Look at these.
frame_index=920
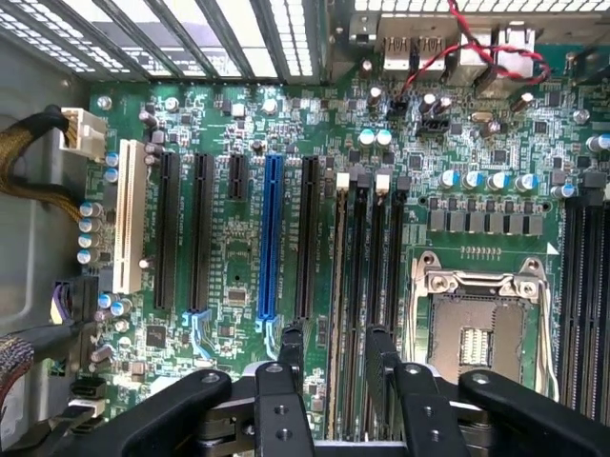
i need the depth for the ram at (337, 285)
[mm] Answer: 209
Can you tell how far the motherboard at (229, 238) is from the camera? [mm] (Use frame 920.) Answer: 217
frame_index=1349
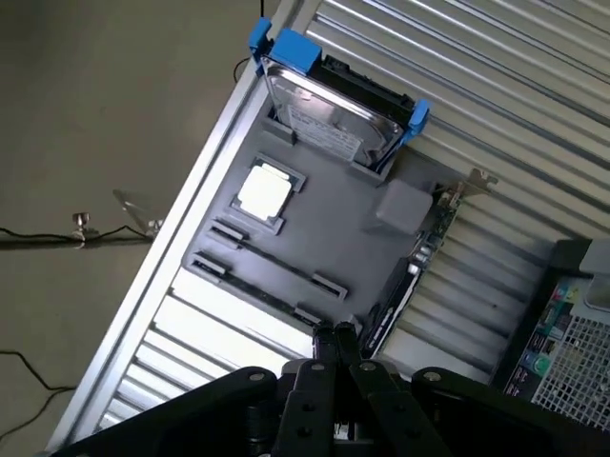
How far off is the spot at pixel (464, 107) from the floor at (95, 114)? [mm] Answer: 1238
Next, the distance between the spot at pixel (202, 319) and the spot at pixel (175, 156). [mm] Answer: 961
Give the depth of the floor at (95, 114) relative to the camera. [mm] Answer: 1234
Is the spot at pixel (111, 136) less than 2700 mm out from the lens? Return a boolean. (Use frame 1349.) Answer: true
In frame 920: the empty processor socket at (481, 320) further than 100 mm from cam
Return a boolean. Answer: true
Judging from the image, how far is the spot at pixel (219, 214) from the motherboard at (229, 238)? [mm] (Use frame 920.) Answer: 15
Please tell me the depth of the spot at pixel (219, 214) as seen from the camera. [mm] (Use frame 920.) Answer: 218
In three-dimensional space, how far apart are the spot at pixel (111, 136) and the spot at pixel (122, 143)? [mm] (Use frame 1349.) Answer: 46
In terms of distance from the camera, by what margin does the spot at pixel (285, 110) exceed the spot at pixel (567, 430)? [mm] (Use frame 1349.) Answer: 217
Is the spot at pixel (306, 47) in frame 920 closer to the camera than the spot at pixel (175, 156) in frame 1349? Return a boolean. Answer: true
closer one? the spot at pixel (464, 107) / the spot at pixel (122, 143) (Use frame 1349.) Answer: spot at pixel (464, 107)
